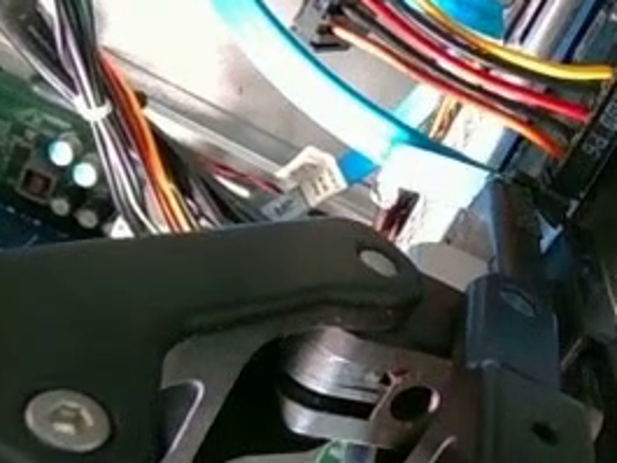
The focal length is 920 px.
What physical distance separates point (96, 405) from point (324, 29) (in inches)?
3.77

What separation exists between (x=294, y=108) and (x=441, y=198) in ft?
0.522

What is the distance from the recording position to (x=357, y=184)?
0.265 metres

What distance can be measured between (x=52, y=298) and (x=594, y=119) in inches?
3.60

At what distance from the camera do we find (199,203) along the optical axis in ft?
0.853

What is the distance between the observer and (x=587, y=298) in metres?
0.129

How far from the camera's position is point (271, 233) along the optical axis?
108mm

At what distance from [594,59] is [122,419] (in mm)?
106

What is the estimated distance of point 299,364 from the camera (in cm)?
11.0

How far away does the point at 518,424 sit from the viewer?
90 millimetres

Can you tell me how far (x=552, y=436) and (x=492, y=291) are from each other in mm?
29

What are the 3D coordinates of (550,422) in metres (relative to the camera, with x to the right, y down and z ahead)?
(0.025, 0.020, 0.092)

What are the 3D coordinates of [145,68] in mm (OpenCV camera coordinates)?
(-52, -53, 322)

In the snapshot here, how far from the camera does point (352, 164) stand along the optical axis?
0.262 metres

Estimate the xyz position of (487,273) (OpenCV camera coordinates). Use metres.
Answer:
(0.025, 0.006, 0.127)

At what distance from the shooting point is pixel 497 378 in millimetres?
97

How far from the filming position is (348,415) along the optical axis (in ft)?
0.369

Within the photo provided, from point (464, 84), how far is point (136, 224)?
5.94 inches
